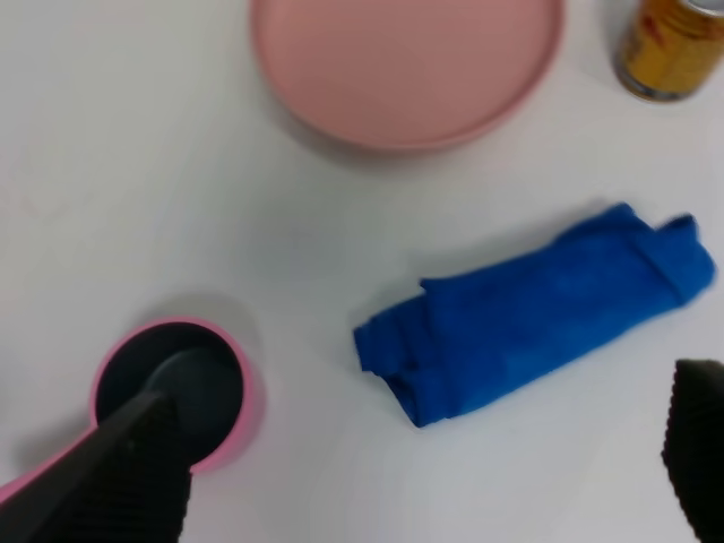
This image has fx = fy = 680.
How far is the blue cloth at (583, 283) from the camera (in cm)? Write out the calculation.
Physical size ~ 18.9 cm
Edge pixels: (380, 376), (697, 232)
Apparent size = sqrt((697 - 380)**2 + (376 - 232)**2) = 348 px
Depth = focal length * physical size / apparent size = 680 * 18.9 / 348 = 36.9 cm
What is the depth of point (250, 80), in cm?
49.7
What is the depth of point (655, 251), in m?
0.365
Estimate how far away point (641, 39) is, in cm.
43.4
